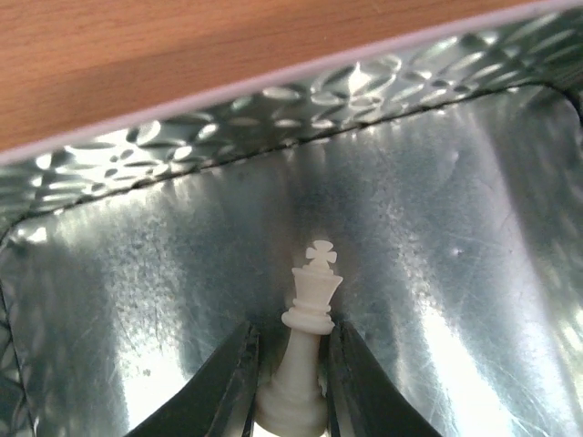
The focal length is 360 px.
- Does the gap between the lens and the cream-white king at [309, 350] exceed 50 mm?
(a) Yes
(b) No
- a
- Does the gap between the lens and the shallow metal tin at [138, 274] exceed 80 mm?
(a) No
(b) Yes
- b
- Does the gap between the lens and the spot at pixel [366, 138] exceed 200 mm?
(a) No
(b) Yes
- a
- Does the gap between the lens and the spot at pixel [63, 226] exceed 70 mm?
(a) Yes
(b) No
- a
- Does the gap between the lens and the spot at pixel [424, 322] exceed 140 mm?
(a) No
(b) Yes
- a
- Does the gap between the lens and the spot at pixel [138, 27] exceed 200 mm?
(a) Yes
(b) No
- b
